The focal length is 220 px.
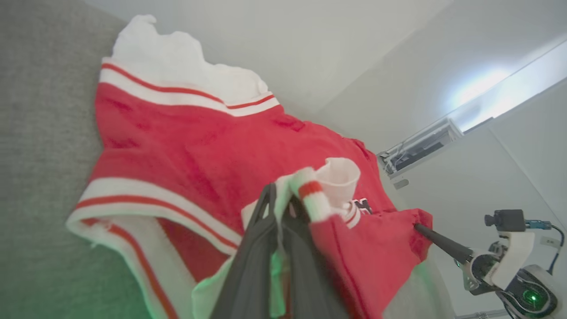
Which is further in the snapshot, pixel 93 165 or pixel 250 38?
pixel 250 38

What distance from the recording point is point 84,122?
0.123 metres

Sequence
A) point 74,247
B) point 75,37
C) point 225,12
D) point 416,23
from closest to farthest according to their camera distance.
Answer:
point 74,247, point 75,37, point 225,12, point 416,23

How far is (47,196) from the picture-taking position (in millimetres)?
92

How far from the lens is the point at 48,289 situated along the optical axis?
76 millimetres

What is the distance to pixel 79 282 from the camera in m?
0.084

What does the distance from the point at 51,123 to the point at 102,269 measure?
3.23 inches

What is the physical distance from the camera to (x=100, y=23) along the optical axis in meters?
0.185

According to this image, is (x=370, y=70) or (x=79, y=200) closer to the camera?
(x=79, y=200)

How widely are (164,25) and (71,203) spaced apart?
0.319 m

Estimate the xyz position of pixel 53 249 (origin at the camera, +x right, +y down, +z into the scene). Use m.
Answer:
(-0.095, 0.041, 0.084)

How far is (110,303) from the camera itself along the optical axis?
88mm

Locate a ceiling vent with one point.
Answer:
(418,148)

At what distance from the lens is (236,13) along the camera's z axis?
350 millimetres

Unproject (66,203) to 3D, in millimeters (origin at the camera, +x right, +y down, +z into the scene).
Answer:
(-100, 25, 96)

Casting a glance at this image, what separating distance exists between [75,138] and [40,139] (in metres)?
0.015

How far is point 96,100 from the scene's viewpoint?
13.7cm

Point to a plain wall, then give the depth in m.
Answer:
[310, 53], 0.478 m

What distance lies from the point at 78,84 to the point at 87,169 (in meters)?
0.067
